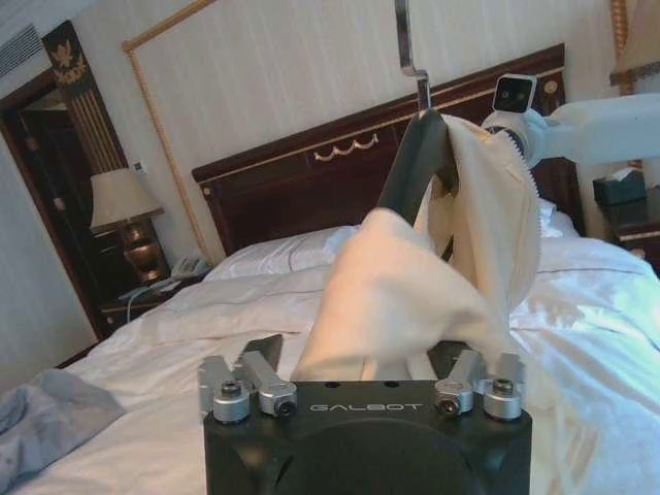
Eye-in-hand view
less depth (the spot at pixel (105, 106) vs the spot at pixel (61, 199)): the spot at pixel (105, 106)
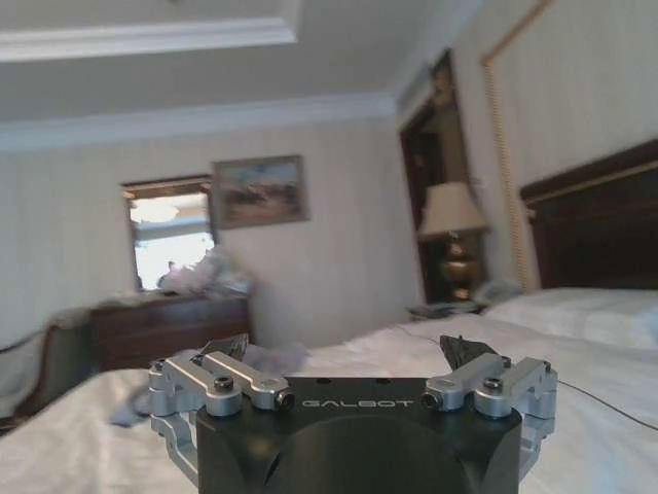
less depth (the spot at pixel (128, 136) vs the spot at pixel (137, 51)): the spot at pixel (137, 51)
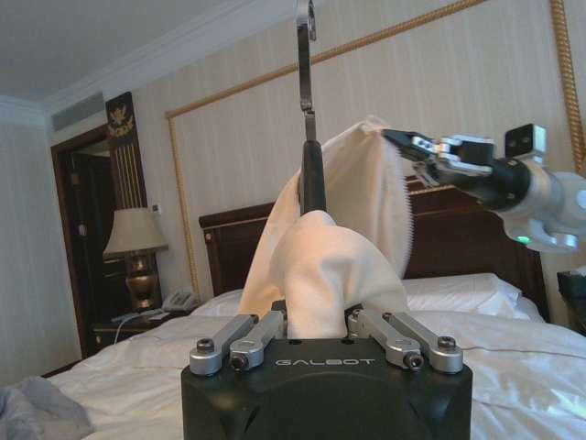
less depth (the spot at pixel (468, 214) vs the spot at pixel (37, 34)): the spot at pixel (468, 214)
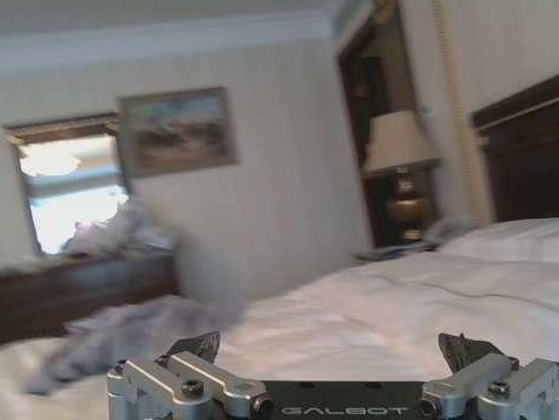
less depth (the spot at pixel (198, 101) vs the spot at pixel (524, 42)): the spot at pixel (524, 42)
